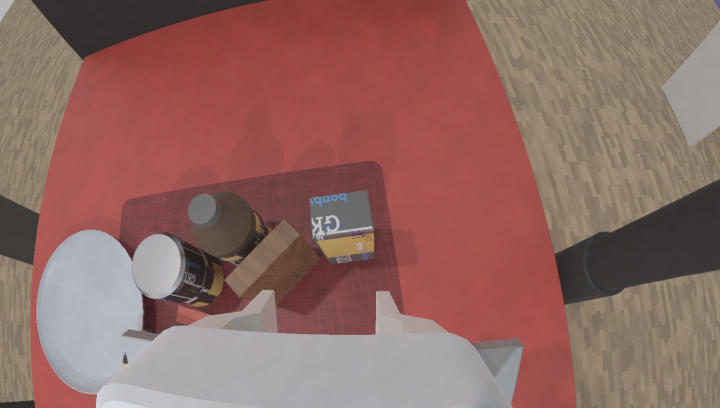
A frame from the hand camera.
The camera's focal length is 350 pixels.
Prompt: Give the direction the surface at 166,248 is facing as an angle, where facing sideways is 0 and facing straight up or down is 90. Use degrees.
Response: 90

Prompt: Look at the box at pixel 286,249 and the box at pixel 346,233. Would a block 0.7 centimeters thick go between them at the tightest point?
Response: Yes.

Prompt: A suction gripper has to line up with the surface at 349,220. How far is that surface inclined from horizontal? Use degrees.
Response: 0

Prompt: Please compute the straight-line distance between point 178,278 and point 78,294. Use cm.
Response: 28.3

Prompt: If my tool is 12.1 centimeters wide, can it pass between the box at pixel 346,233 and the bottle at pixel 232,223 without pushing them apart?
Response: No.

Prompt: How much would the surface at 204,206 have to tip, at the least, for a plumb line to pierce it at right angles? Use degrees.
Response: 0

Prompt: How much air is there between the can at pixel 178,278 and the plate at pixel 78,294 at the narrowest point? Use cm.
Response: 4.7

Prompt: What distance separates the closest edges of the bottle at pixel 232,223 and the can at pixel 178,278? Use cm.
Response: 1.5

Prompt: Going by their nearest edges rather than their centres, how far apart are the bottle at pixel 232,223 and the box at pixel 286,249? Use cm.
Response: 2.1

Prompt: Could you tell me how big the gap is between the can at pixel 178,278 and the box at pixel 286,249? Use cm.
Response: 5.5

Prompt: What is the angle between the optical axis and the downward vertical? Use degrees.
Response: 20

